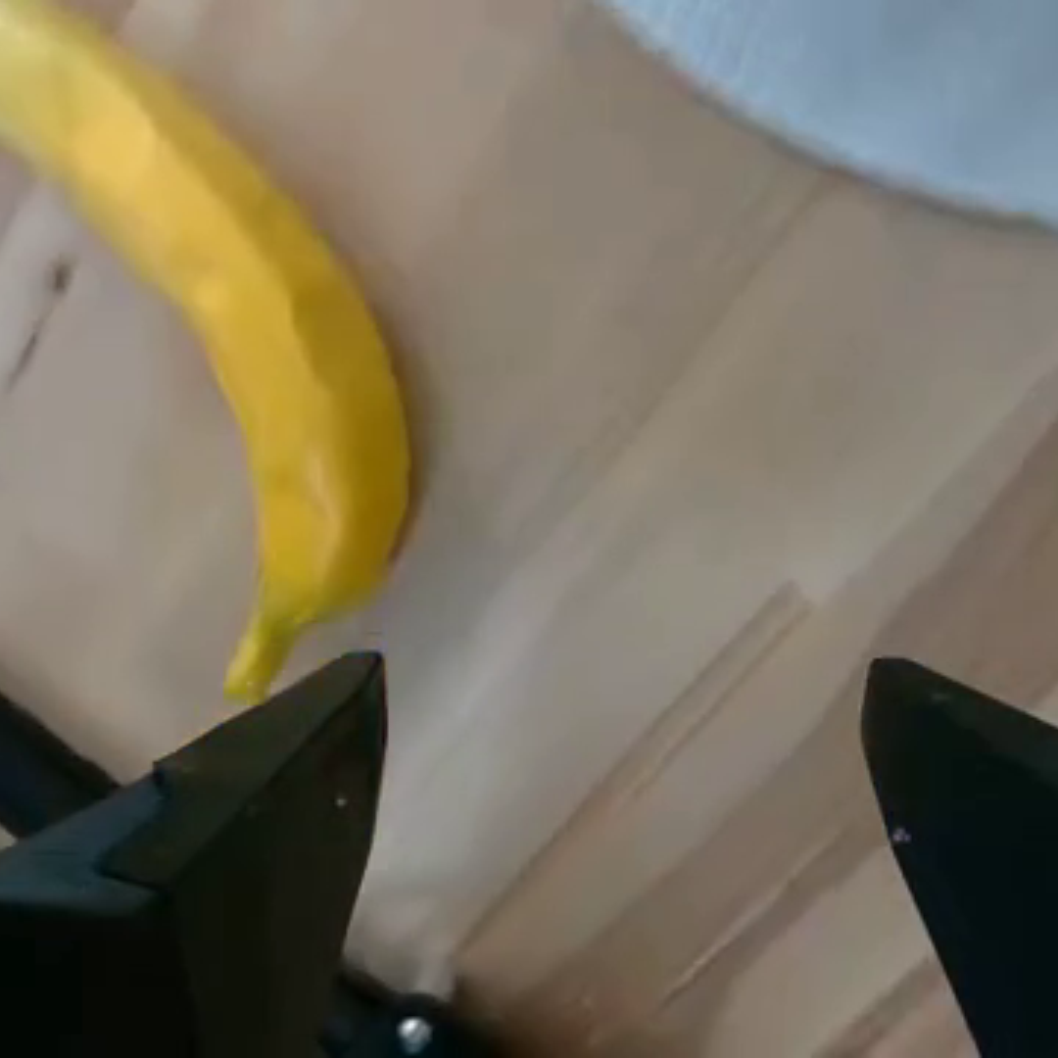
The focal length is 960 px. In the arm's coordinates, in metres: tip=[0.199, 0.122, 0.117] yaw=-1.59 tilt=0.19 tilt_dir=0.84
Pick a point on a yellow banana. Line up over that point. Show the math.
Yellow banana: pixel (201, 265)
Where the gripper would land: (680, 495)
Error right in the picture ≈ -0.103 m
Error up in the picture ≈ 0.056 m
Picture right, in the arm's axes = (cos(yaw), sin(yaw)) = (cos(-1.59), sin(-1.59)) = (-0.019, -1.000)
Picture up, in the arm's axes = (-sin(yaw), cos(yaw)) = (1.000, -0.019)
Move = error right × picture right + error up × picture up = -0.103 × (-0.019, -1.000) + 0.056 × (1.000, -0.019) = (0.058, 0.102) m
New position = tip + move = (0.199, 0.122) + (0.058, 0.102) = (0.257, 0.224) m
Length of the move = √(0.058² + 0.102²) = 0.117 m
Lined up to begin with (within 0.02 m)? 0.117 ≥ 0.02, so no
